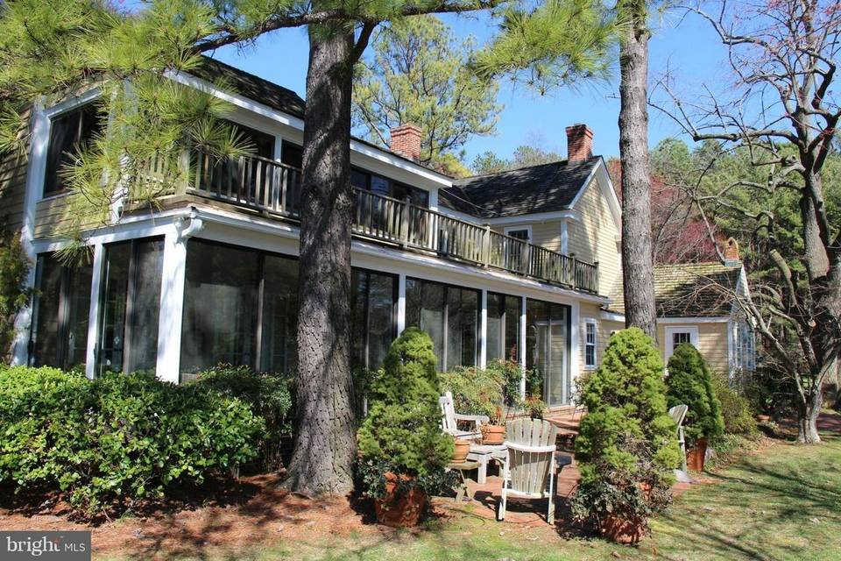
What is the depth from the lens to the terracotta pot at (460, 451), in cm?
753.9
